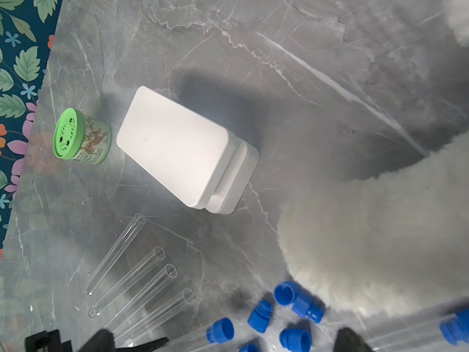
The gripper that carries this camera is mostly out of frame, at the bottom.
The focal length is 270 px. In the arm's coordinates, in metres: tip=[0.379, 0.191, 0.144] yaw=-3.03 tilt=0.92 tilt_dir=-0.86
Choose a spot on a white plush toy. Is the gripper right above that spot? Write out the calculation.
White plush toy: pixel (401, 241)
Going straight down, the gripper lands at: (322, 306)
Gap right in the picture ≈ 0.055 m
Gap up in the picture ≈ 0.035 m
Picture right, in the arm's axes = (cos(yaw), sin(yaw)) = (cos(-3.03), sin(-3.03)) = (-0.994, -0.111)
Picture up, in the arm's axes = (-sin(yaw), cos(yaw)) = (0.111, -0.994)
Move = gap right × picture right + gap up × picture up = 0.055 × (-0.994, -0.111) + 0.035 × (0.111, -0.994) = (-0.051, -0.041) m
Goal = tip + move = (0.379, 0.191) + (-0.051, -0.041) = (0.328, 0.150) m
Distance to move = √((-0.051)² + (-0.041)²) = 0.065 m
Lined up (within 0.02 m)? 0.065 ≥ 0.02, so no
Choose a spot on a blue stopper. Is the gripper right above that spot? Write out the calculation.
Blue stopper: pixel (258, 320)
Going straight down, the gripper lands at: (322, 306)
Gap right in the picture ≈ -0.048 m
Gap up in the picture ≈ -0.013 m
Picture right, in the arm's axes = (cos(yaw), sin(yaw)) = (cos(-3.03), sin(-3.03)) = (-0.994, -0.111)
Picture up, in the arm's axes = (-sin(yaw), cos(yaw)) = (0.111, -0.994)
Move = gap right × picture right + gap up × picture up = -0.048 × (-0.994, -0.111) + (-0.013) × (0.111, -0.994) = (0.046, 0.018) m
Goal = tip + move = (0.379, 0.191) + (0.046, 0.018) = (0.425, 0.209) m
Distance to move = √(0.046² + 0.018²) = 0.049 m
Lined up (within 0.02 m)? 0.049 ≥ 0.02, so no
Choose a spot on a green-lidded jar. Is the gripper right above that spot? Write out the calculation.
Green-lidded jar: pixel (81, 136)
Going straight down, the gripper lands at: (322, 306)
Gap right in the picture ≈ -0.285 m
Gap up in the picture ≈ 0.181 m
Picture right, in the arm's axes = (cos(yaw), sin(yaw)) = (cos(-3.03), sin(-3.03)) = (-0.994, -0.111)
Picture up, in the arm's axes = (-sin(yaw), cos(yaw)) = (0.111, -0.994)
Move = gap right × picture right + gap up × picture up = -0.285 × (-0.994, -0.111) + 0.181 × (0.111, -0.994) = (0.303, -0.148) m
Goal = tip + move = (0.379, 0.191) + (0.303, -0.148) = (0.682, 0.043) m
Distance to move = √(0.303² + (-0.148)²) = 0.337 m
Lined up (within 0.02 m)? 0.337 ≥ 0.02, so no
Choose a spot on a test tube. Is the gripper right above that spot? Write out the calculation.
Test tube: pixel (138, 221)
Going straight down, the gripper lands at: (322, 306)
Gap right in the picture ≈ -0.216 m
Gap up in the picture ≈ 0.074 m
Picture right, in the arm's axes = (cos(yaw), sin(yaw)) = (cos(-3.03), sin(-3.03)) = (-0.994, -0.111)
Picture up, in the arm's axes = (-sin(yaw), cos(yaw)) = (0.111, -0.994)
Move = gap right × picture right + gap up × picture up = -0.216 × (-0.994, -0.111) + 0.074 × (0.111, -0.994) = (0.223, -0.050) m
Goal = tip + move = (0.379, 0.191) + (0.223, -0.050) = (0.602, 0.141) m
Distance to move = √(0.223² + (-0.050)²) = 0.229 m
Lined up (within 0.02 m)? 0.229 ≥ 0.02, so no
